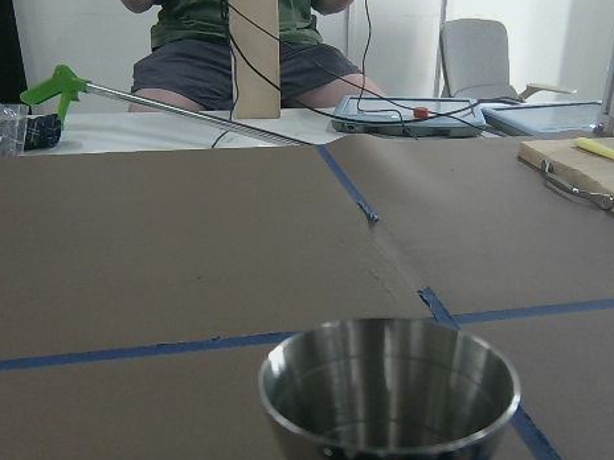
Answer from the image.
[request] Please report the distance between the lens and the point at 484,366. Report lengths in inches. Format: JSON
[reply] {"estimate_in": 7.0}
[request] What is the distance between the camera and the point at 91,321, in inches? Format: JSON
[reply] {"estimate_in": 14.5}
[request] Does the point at 397,378 fall at a range of less than 4 in from the camera? Format: JSON
[reply] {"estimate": false}
[request] Is the point at 179,19 nearer the camera than the point at 465,165 is? Format: JSON
[reply] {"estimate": false}
